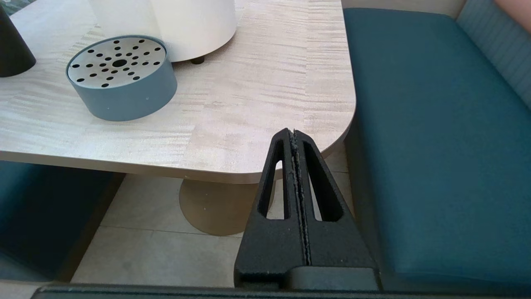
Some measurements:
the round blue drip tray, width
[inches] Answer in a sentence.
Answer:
The width of the round blue drip tray is 4.4 inches.
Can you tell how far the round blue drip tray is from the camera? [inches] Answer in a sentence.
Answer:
Looking through the camera, the round blue drip tray is about 12.4 inches away.
